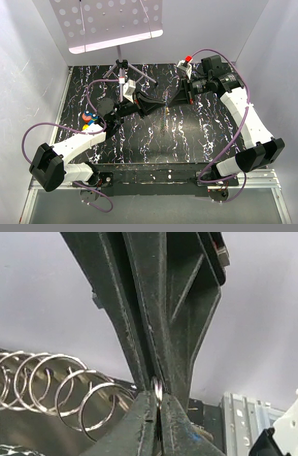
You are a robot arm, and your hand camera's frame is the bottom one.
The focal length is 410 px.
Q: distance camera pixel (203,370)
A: Depth: 30.6 inches.
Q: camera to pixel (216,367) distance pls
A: About 30.4 inches.
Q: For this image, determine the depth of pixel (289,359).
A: 29.4 inches.
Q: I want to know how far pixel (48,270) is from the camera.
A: That's 27.6 inches.
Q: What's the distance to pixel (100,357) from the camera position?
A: Maybe 30.2 inches.
